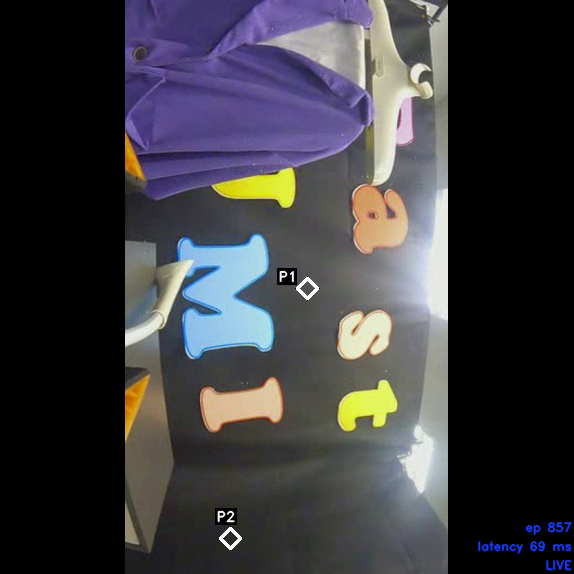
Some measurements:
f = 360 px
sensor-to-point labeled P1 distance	1118 mm
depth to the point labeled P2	823 mm
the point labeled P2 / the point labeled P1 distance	801 mm
